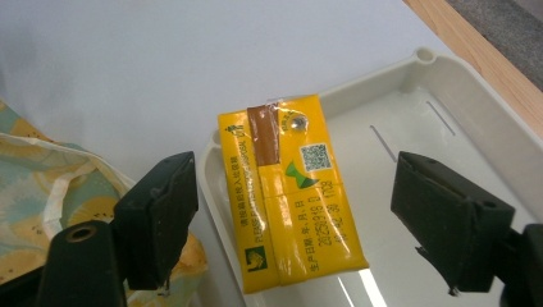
Prompt: The white tray @ 450,83 or the point at 347,269, farther from camera? Tell me briefly.
Response: The white tray @ 450,83, by depth.

Prompt: What's the distance to the yellow carton @ 288,192 from the camera position, in m? Tell me briefly.
Response: I'd estimate 0.092 m.

Prompt: Is the point at 270,250 or is the point at 505,28 the farther one from the camera? Tell me briefly.
Response: The point at 505,28 is more distant.

Prompt: Is the point at 537,161 farther from the camera than the point at 324,239, or is it the other way around? Tell me briefly.
Response: The point at 537,161.

